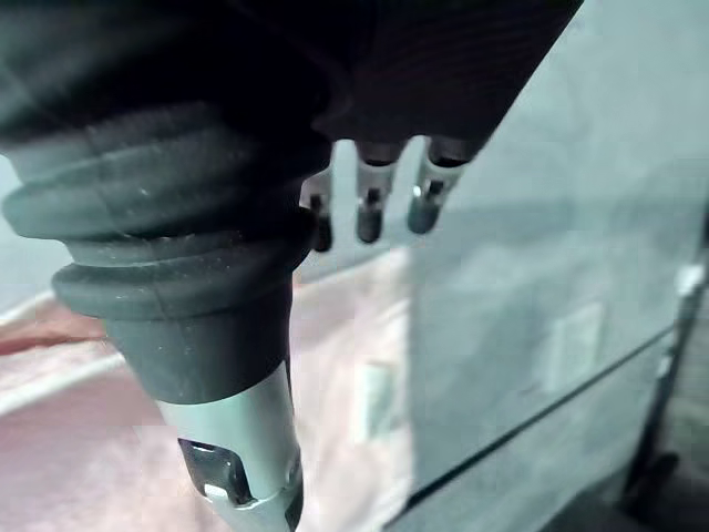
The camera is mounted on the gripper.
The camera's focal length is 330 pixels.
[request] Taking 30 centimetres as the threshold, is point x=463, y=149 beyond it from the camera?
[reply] nope
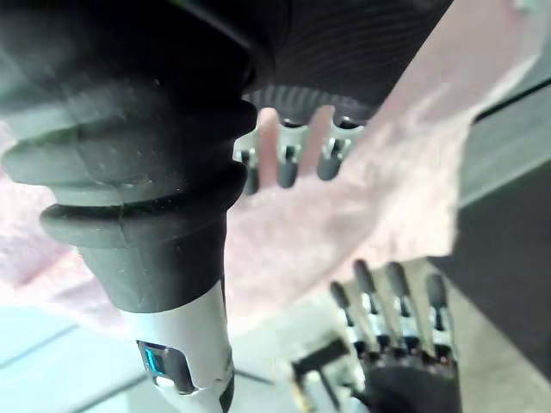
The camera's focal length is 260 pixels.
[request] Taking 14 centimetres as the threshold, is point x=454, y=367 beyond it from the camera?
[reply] yep
